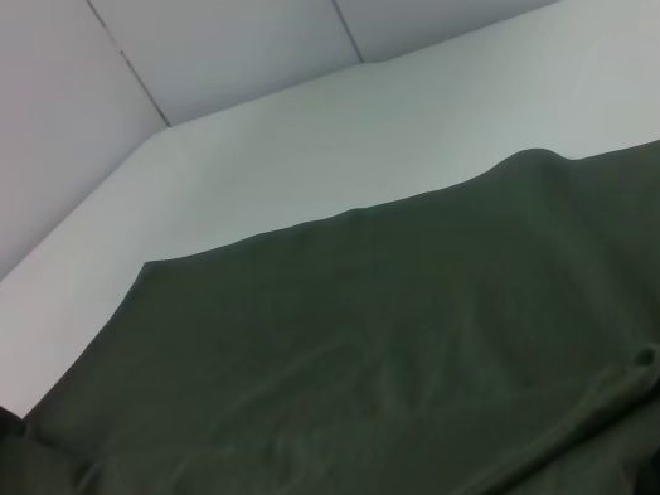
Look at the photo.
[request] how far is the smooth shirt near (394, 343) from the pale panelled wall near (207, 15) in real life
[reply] Around 71.7 centimetres
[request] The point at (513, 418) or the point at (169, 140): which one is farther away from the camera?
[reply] The point at (169, 140)
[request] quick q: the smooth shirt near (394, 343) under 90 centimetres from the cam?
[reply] Yes
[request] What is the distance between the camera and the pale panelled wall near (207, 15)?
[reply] Around 104.3 centimetres
